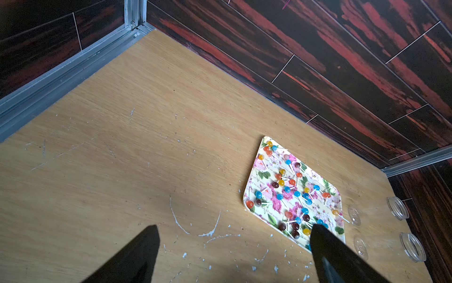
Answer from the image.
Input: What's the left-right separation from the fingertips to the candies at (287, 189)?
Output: 138 millimetres right.
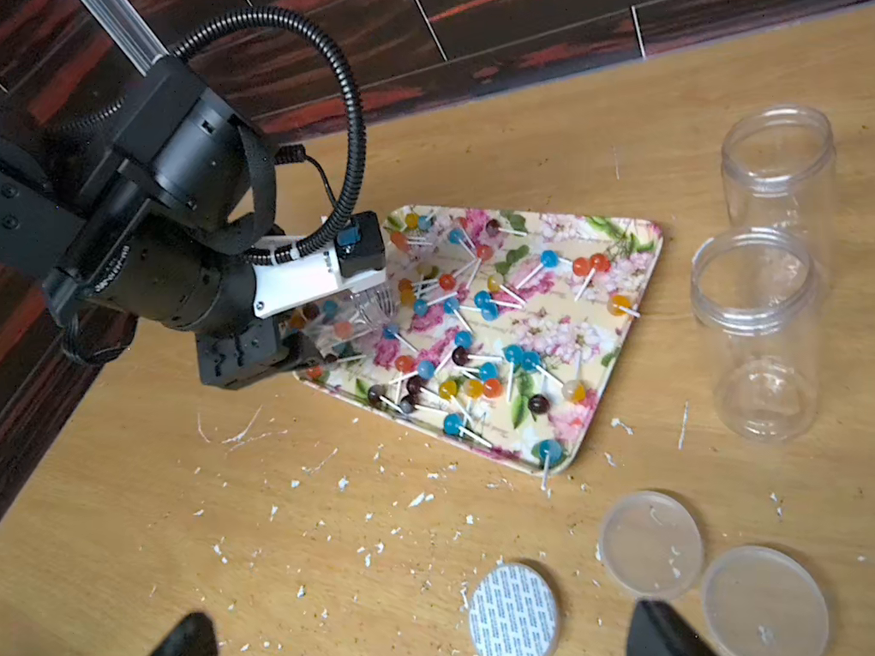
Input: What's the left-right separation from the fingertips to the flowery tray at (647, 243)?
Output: 181 millimetres right.
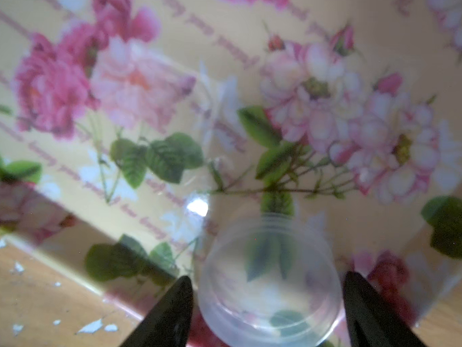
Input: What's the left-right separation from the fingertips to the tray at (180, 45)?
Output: 30 millimetres left.
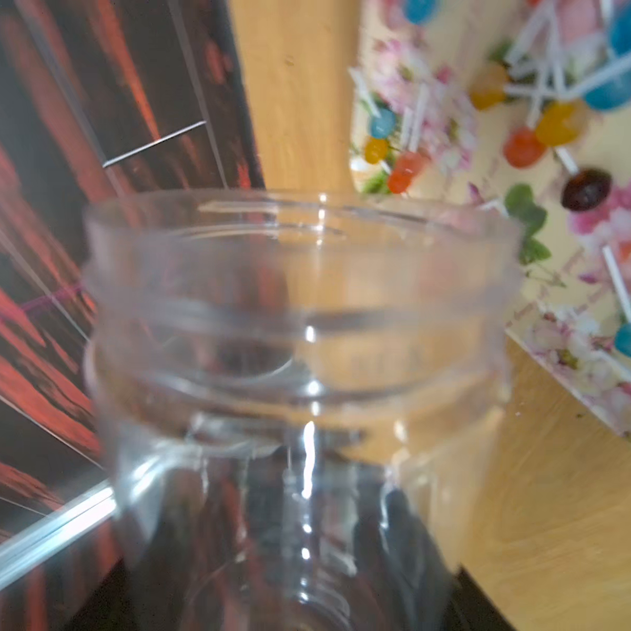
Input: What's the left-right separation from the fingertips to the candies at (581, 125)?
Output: 102 millimetres right.
